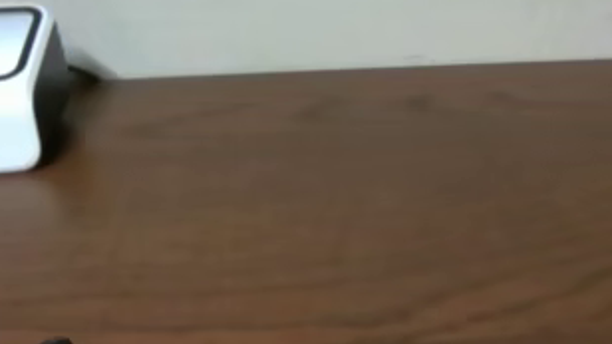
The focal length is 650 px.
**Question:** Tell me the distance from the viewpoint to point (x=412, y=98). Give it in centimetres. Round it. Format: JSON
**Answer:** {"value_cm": 55}

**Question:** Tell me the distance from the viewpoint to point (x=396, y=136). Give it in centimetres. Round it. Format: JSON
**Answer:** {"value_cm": 50}

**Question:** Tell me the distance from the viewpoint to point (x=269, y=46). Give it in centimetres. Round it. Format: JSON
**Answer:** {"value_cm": 60}

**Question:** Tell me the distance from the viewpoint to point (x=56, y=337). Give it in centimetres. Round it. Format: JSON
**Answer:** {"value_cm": 35}

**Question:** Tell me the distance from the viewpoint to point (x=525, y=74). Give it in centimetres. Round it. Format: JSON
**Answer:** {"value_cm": 58}

